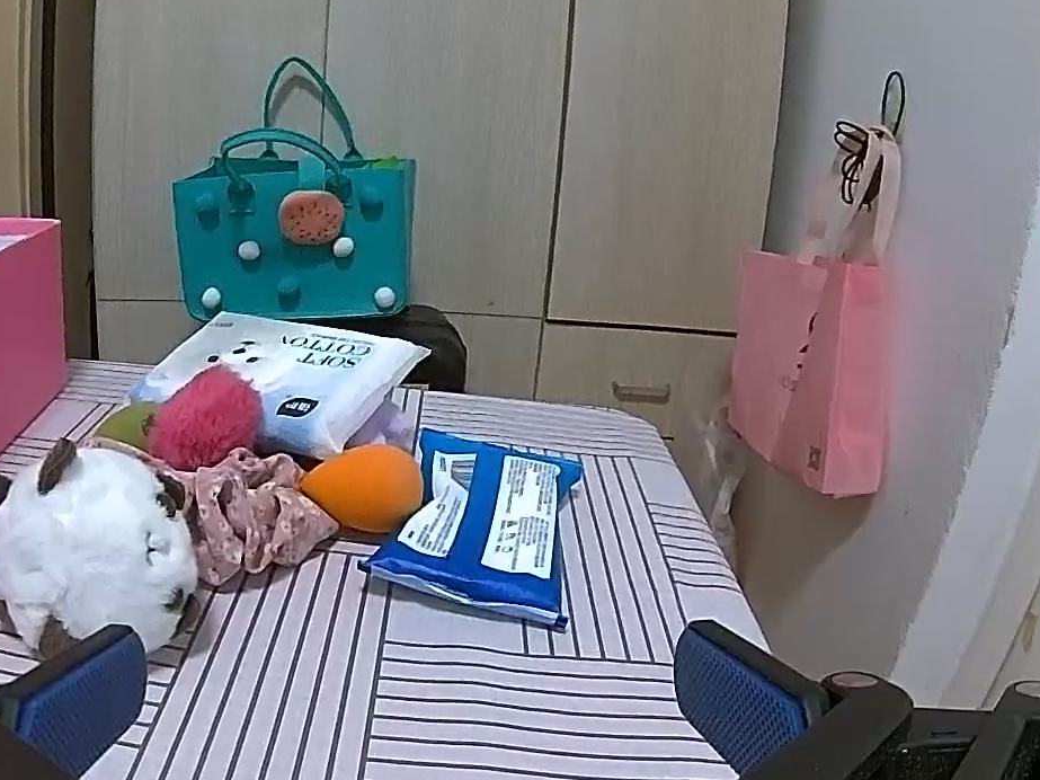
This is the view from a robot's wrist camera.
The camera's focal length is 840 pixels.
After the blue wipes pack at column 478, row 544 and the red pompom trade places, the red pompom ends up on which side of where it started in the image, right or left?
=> Right
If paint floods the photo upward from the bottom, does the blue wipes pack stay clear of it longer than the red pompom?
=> No
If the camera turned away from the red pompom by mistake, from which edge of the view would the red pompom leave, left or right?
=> Left
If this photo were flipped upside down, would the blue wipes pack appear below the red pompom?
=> No
